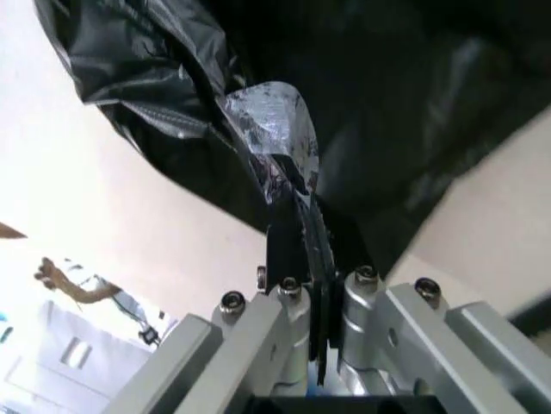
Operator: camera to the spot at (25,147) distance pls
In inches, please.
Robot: 18.4 inches
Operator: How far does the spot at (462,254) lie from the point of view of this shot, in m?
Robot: 0.395 metres
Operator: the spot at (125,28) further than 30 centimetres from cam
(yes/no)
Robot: No
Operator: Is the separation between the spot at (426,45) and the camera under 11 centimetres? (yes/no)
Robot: No
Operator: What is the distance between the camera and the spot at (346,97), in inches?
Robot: 11.0 inches
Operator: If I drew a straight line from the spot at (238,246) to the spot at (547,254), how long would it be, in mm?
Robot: 439 millimetres
